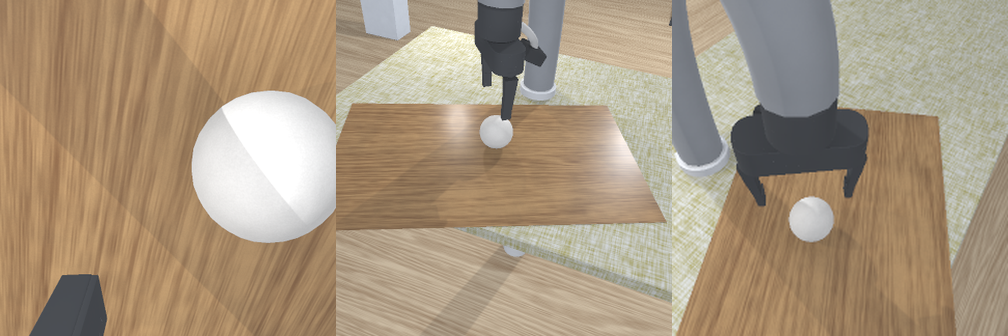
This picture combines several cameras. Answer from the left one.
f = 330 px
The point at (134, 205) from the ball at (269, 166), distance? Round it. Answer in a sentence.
My estimate is 4 inches.
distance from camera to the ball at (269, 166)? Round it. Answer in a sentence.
It's roughly 4 inches from the lens.
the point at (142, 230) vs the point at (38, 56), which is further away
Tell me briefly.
The point at (142, 230), by depth.
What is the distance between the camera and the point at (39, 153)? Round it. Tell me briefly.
About 7 inches from the camera.
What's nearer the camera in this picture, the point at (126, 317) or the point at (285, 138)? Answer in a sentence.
I'd say the point at (285, 138).
